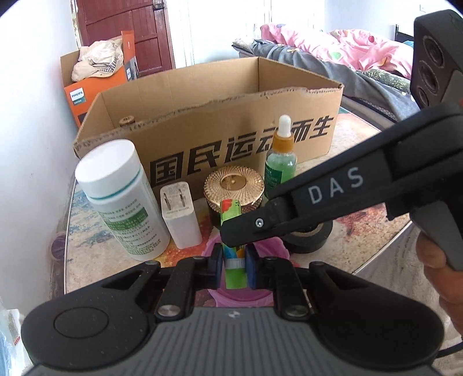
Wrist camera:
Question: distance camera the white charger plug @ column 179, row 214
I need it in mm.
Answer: The depth is 177mm.

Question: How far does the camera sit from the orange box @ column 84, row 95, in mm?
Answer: 982mm from the camera.

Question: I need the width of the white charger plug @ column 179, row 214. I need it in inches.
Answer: The white charger plug @ column 179, row 214: about 1.1in.

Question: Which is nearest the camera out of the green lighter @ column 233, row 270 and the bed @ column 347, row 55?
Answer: The green lighter, it seems.

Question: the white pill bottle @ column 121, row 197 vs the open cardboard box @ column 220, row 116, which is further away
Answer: The open cardboard box, it's more distant.

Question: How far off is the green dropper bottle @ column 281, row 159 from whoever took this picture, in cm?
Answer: Roughly 20.4cm.

